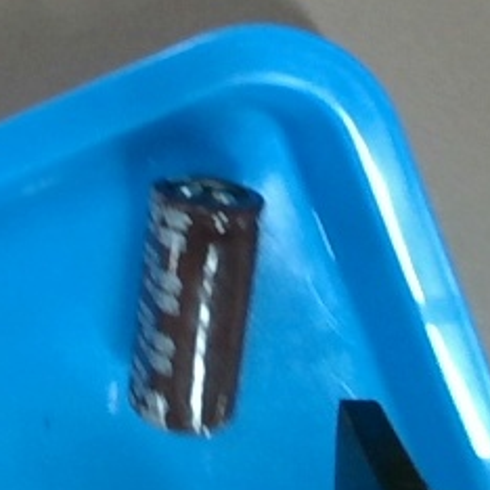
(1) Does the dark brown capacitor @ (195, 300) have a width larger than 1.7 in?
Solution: No
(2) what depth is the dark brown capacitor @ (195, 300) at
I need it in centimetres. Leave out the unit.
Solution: 19.4
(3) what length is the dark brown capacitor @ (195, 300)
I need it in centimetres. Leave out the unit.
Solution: 6.3
